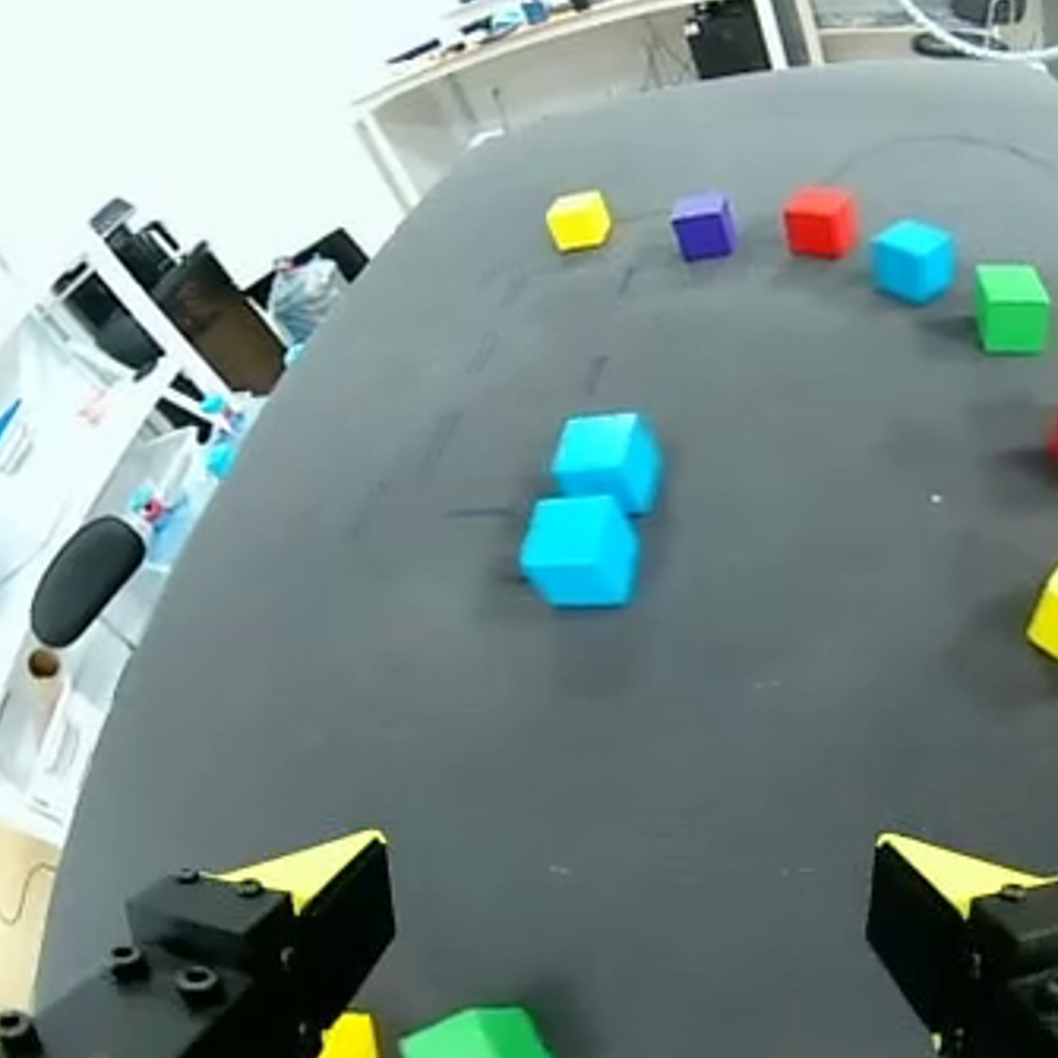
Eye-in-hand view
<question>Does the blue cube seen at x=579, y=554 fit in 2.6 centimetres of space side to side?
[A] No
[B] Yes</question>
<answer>A</answer>
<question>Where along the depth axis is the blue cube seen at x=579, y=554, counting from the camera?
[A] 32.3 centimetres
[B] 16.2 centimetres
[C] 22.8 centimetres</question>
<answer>C</answer>
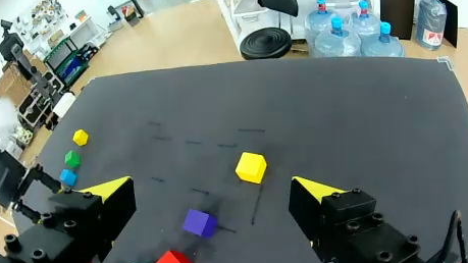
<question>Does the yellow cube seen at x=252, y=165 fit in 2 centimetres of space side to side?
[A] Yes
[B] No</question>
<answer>B</answer>
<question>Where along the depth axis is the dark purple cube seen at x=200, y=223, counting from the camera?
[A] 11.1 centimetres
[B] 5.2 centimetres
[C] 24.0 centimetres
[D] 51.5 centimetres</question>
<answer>C</answer>
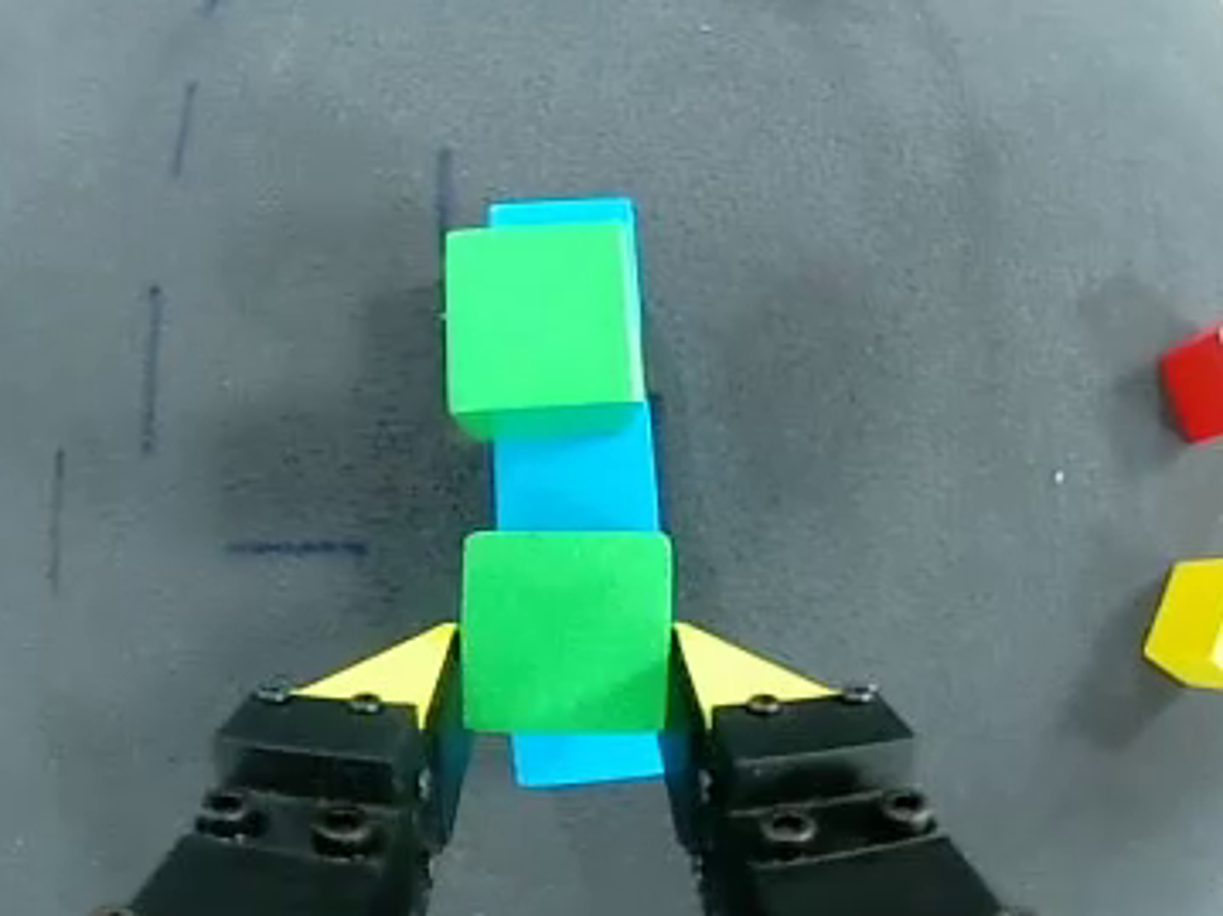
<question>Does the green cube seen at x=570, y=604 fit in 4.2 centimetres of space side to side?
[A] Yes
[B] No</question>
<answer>A</answer>
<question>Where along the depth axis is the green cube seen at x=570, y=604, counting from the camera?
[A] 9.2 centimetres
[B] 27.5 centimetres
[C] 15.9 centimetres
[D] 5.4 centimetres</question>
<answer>A</answer>
